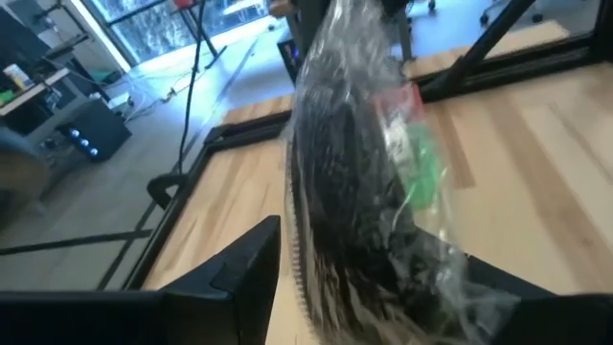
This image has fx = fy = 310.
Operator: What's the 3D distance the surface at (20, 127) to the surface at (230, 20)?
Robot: 2.78 metres
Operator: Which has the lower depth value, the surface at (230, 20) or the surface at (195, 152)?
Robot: the surface at (195, 152)
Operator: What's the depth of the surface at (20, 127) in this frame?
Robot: 2.83 metres
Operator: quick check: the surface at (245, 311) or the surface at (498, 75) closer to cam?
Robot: the surface at (245, 311)
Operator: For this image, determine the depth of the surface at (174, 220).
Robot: 0.56 metres
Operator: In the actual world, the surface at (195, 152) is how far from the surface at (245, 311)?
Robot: 2.71 metres
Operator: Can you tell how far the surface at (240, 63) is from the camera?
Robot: 3.90 metres
